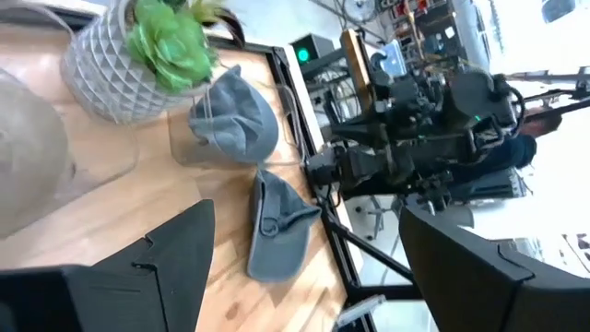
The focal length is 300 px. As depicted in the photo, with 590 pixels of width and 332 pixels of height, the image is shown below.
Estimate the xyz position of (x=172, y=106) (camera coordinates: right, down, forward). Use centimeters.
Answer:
(-16.8, -8.4, 40.3)

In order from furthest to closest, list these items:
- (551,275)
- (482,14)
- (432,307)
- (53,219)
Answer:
(482,14) > (53,219) > (432,307) > (551,275)

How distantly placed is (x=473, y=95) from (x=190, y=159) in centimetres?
44.7

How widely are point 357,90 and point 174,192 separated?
1626 millimetres

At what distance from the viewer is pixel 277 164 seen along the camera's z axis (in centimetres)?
73.7

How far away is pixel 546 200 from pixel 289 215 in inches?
172.13

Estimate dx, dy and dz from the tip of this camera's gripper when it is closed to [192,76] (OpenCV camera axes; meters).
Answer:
(-0.134, -0.129, 0.242)

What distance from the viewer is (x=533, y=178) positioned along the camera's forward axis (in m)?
3.734

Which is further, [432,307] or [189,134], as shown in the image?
[189,134]

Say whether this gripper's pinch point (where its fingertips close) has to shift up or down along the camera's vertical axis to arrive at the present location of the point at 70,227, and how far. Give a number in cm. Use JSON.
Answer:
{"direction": "down", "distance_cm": 4.9}

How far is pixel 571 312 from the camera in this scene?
5.1 centimetres

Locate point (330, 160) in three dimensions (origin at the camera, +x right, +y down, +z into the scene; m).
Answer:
(0.095, -0.022, 0.845)

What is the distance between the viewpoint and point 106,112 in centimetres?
39.2

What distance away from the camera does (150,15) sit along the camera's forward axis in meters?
0.312

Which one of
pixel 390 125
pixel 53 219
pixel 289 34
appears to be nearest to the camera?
pixel 53 219

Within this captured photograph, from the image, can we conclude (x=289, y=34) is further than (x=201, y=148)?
Yes

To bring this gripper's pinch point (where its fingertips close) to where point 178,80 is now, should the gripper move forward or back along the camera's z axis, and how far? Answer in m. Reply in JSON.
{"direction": "forward", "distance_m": 0.227}

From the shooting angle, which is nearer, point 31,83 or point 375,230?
point 31,83

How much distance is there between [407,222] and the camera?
102 millimetres

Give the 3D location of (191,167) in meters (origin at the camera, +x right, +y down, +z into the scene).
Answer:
(-0.183, -0.002, 0.516)

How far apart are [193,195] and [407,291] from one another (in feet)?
2.139

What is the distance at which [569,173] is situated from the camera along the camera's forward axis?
354.6 cm

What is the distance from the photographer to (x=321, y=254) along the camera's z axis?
2.728 feet

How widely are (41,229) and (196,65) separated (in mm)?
248

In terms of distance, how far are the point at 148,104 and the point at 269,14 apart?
2739mm

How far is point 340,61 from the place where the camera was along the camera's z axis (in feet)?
6.507

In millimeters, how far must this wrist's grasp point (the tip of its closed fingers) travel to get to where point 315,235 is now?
741
